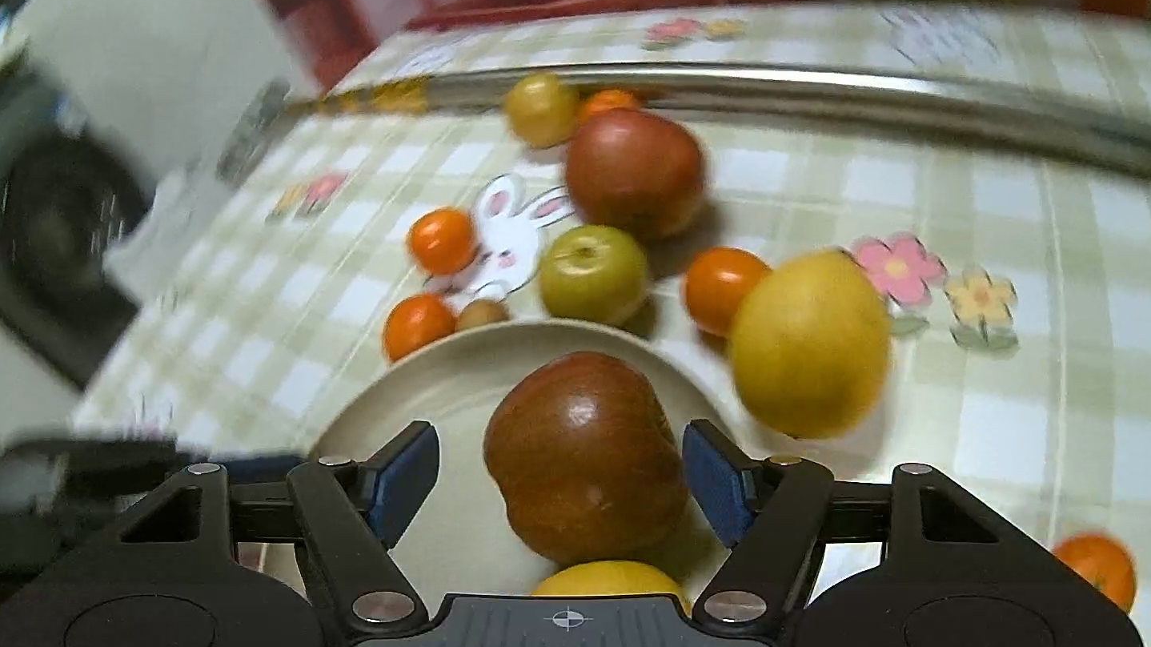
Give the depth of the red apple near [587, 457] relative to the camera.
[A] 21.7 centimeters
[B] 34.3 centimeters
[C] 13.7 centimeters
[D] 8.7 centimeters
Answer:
[C]
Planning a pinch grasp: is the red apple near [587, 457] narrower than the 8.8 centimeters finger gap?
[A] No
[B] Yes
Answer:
[B]
